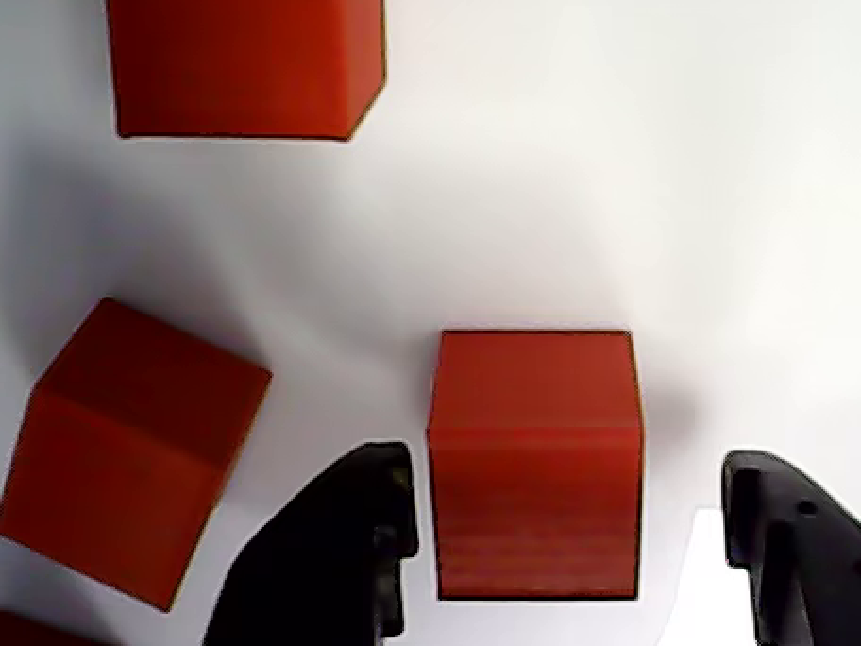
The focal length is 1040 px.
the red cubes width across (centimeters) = 1.9
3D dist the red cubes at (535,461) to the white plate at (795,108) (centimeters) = 4.2
